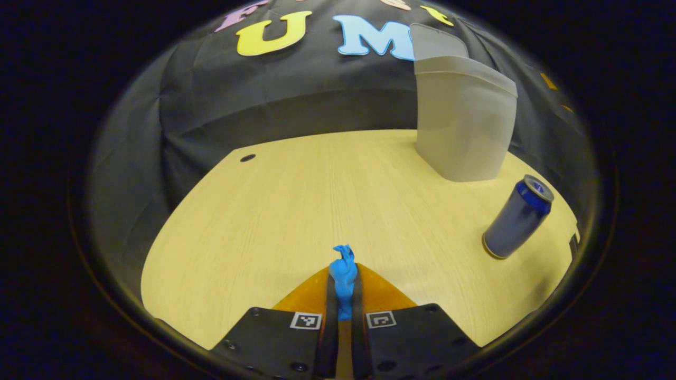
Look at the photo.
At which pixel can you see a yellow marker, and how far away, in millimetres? no yellow marker in view
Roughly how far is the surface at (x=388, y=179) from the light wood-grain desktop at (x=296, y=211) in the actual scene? 186 mm
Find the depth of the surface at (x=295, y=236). 221 mm
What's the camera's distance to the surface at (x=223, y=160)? 546 mm
